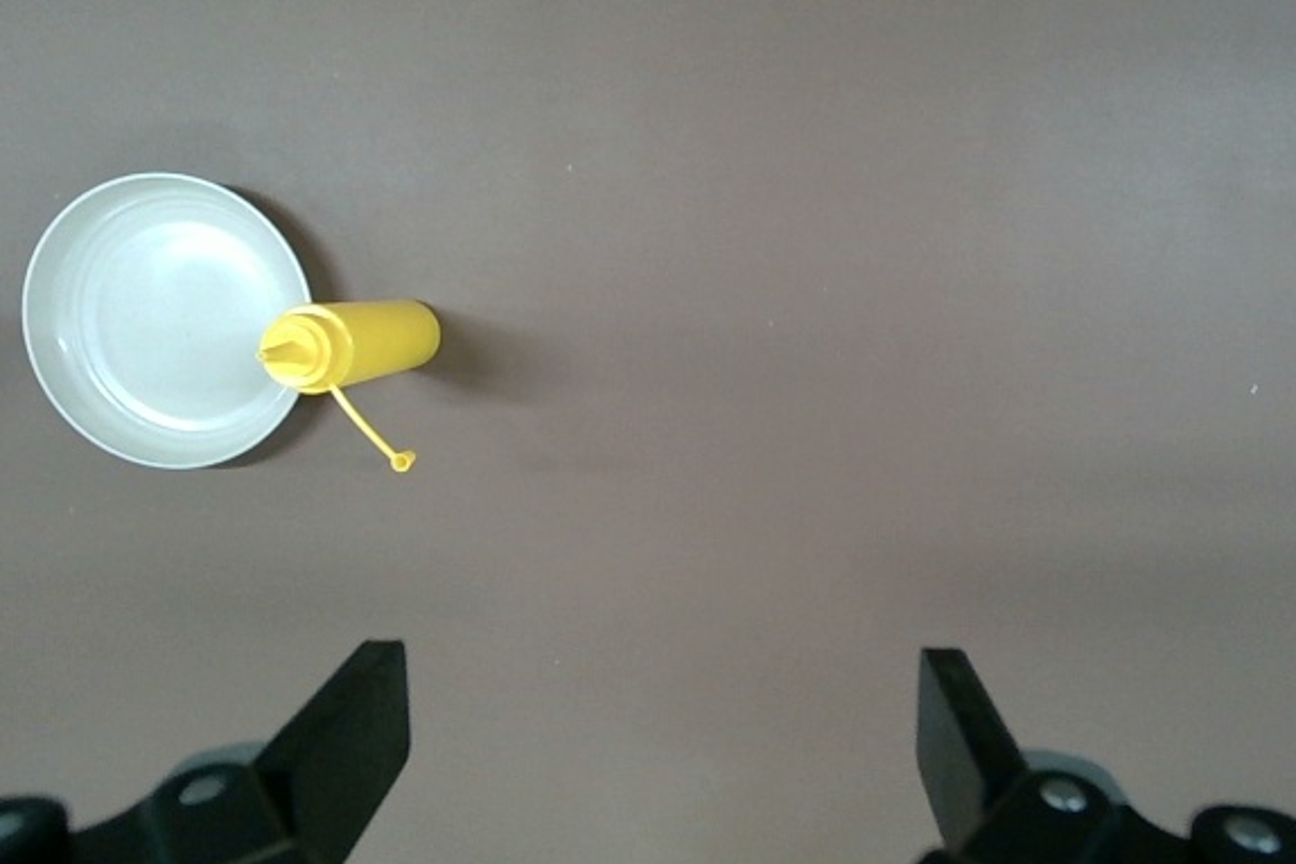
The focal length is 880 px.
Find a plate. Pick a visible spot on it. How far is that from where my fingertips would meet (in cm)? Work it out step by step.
Where the fingertips would meet: pixel (670, 666), depth ~ 16.4 cm
Plate: pixel (159, 278), depth ~ 59.3 cm
Forward = object depth - fingertip depth = 59.3 - 16.4 = 42.9 cm
Right of the fingertips ~ -37.8 cm
Down from the fingertips ~ -10.8 cm
Distance = sqrt(forward**2 + right**2 + down**2) = sqrt(42.9**2 + (-37.8)**2 + (-10.8)**2) = 58.2 cm
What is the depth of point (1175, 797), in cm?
60.9
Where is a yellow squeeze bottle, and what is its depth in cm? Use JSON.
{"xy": [324, 346], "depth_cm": 44.8}
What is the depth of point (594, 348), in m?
0.594
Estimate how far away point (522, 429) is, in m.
0.601
